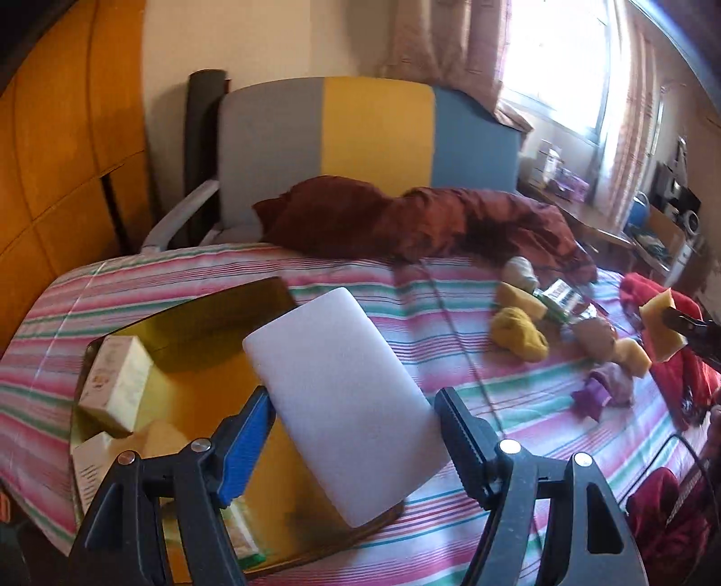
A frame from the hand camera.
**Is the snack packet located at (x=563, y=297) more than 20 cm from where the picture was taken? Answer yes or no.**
Yes

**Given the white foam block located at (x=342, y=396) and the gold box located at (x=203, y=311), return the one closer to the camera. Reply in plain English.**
It's the white foam block.

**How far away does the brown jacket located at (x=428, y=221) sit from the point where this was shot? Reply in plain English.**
Looks like 37.0 cm.

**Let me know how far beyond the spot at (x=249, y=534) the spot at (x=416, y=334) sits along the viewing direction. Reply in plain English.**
The gap is 18.6 cm.

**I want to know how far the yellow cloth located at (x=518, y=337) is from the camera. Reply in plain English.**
About 27.7 cm from the camera.

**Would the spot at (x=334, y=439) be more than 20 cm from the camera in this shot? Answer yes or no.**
No

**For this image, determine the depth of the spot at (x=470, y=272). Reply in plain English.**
Approximately 42.5 cm.

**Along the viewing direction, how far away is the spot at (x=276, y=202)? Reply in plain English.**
59.8 cm.

